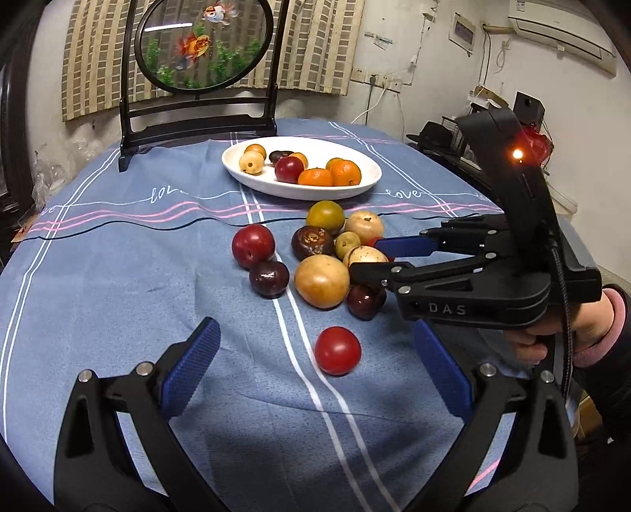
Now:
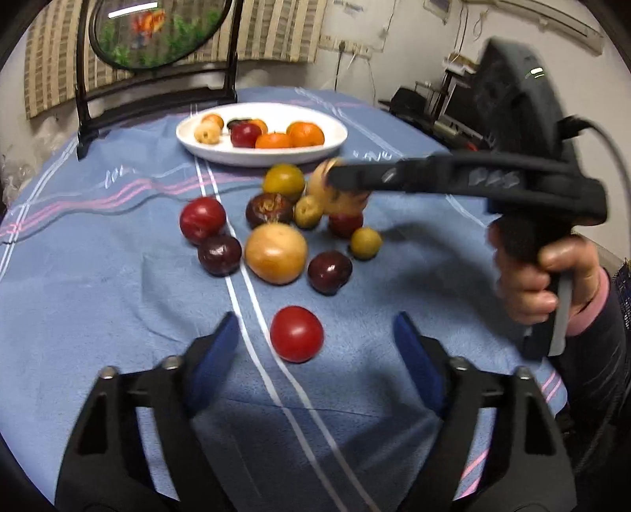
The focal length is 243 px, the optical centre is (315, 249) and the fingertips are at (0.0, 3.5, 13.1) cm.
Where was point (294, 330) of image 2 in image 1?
[336, 348]
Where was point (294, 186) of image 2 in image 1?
[335, 221]
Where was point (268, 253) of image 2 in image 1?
[316, 280]
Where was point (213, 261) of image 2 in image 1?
[264, 284]
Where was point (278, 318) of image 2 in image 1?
[322, 337]
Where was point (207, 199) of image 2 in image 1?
[258, 227]
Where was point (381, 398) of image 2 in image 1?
[408, 407]
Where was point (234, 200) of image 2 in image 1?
[278, 229]
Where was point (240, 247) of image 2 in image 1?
[288, 273]
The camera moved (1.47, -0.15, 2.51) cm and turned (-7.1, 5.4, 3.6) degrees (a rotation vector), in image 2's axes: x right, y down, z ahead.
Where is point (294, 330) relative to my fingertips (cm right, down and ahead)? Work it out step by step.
Match in image 1: (336, 348)
Lens distortion: too large to triangulate
Estimated depth: about 12.3 cm
Right of the camera: about -1.1 cm
Down from the camera: about 4.3 cm
From the fingertips = (right, down, depth) - fingertips = (-1.1, 4.3, 12.3) - (0.0, 3.5, 13.1) = (-1.1, 0.8, -0.8) cm
If I closed now, would that point be between the fingertips? yes
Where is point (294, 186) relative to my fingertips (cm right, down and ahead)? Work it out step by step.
Match in image 1: (335, 221)
Lens distortion: too large to triangulate
Estimated depth: about 22.4 cm
Right of the camera: about -2.0 cm
Down from the camera: about -6.0 cm
From the fingertips = (right, down, depth) - fingertips = (-2.0, -6.0, 22.4) - (0.0, 3.5, 13.1) = (-2.0, -9.5, 9.3) cm
If I closed now, would that point be between the fingertips? no
